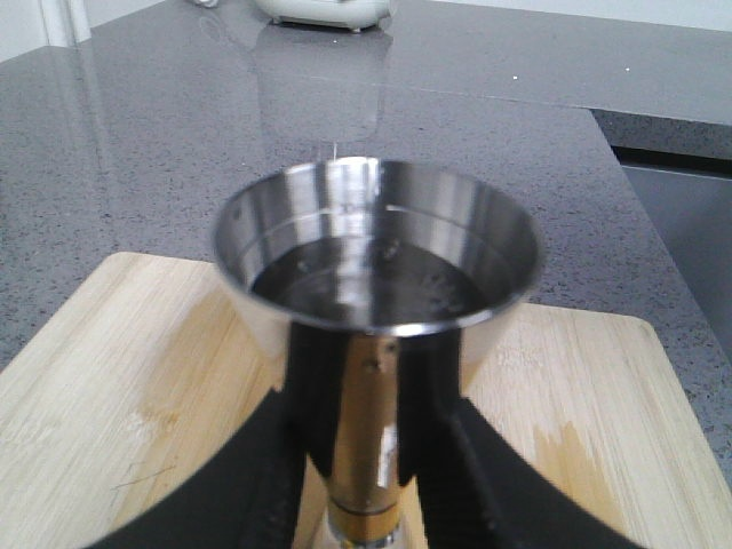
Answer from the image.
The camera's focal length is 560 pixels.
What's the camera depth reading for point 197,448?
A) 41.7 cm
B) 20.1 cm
B

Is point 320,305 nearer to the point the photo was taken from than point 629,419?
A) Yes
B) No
A

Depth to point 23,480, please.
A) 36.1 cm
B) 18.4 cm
B

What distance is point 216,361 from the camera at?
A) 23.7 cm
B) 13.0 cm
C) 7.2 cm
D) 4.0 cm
A

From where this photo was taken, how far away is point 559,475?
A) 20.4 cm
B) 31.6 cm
A

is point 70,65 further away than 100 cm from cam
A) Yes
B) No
B

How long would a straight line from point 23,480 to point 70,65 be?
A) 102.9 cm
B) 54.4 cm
B

